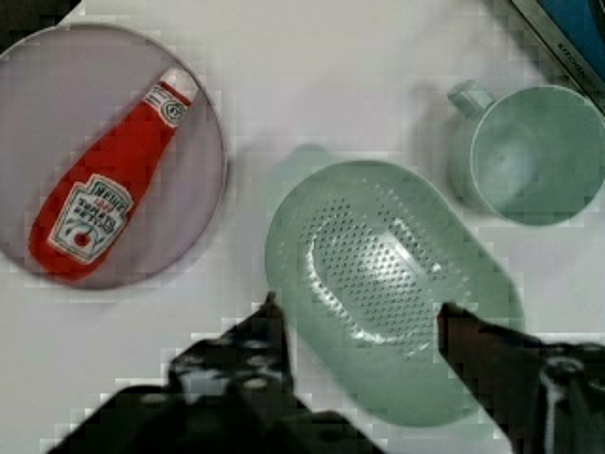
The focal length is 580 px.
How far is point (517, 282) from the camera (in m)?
0.587
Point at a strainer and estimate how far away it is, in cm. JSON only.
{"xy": [375, 256], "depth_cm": 56.1}
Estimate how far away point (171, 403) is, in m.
0.102
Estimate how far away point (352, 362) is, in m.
0.552
